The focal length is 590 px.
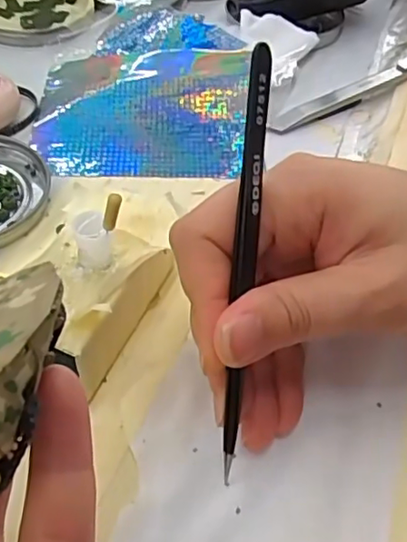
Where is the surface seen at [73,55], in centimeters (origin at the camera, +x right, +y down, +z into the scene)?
(-8.0, -13.2, 36.8)

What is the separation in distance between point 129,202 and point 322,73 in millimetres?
204

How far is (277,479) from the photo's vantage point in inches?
7.60

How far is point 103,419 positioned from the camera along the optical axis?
0.205 meters

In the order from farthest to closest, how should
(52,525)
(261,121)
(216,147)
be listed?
1. (216,147)
2. (261,121)
3. (52,525)

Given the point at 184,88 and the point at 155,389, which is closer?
the point at 155,389

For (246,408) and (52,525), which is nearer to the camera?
(52,525)

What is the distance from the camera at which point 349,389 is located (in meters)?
0.218

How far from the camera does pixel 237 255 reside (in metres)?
0.176

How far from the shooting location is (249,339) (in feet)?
0.550

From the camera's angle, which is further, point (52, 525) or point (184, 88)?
point (184, 88)

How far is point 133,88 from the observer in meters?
0.336

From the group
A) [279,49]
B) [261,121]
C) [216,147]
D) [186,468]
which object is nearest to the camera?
[261,121]

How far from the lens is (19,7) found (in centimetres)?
41.3

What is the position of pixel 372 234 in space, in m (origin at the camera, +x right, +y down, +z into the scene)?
(0.051, -0.011, 0.182)

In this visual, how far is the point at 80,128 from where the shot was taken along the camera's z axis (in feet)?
1.042

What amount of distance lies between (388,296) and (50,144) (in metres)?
0.204

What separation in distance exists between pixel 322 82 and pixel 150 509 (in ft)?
0.928

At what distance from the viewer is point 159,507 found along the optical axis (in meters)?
0.184

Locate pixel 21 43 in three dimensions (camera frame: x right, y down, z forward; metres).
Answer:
(-0.115, -0.144, 0.378)

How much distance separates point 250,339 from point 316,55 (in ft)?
0.900

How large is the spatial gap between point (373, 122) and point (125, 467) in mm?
240
